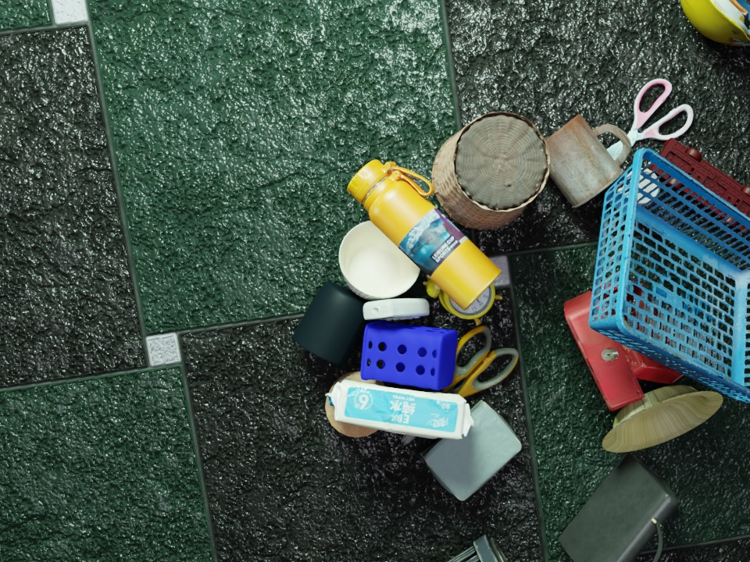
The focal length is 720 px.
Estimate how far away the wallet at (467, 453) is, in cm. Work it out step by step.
Edge pixels: (438, 481), (504, 420)
True span ~ 13.5 cm
Span in pixels = sqrt((504 - 438)**2 + (481 - 420)**2) = 90 px
Distance from the camera = focal length * true span / span in pixels = 720 * 13.5 / 90 = 108.0 cm
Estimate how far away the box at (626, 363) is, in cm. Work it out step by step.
Edge pixels: (586, 291), (640, 399)
True span ~ 17.5 cm
Span in pixels = sqrt((640 - 586)**2 + (399 - 291)**2) = 121 px
Distance from the camera = focal length * true span / span in pixels = 720 * 17.5 / 121 = 104.1 cm
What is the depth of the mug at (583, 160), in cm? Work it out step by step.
Edge pixels: (552, 181), (622, 130)
True span ~ 12.3 cm
Span in pixels = sqrt((622 - 552)**2 + (181 - 130)**2) = 87 px
Distance from the camera = focal length * true span / span in pixels = 720 * 12.3 / 87 = 101.8 cm
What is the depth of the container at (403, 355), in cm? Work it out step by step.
Edge pixels: (361, 349), (455, 361)
True span ~ 13.4 cm
Span in pixels = sqrt((455 - 361)**2 + (361 - 349)**2) = 95 px
Distance from the camera = focal length * true span / span in pixels = 720 * 13.4 / 95 = 101.6 cm
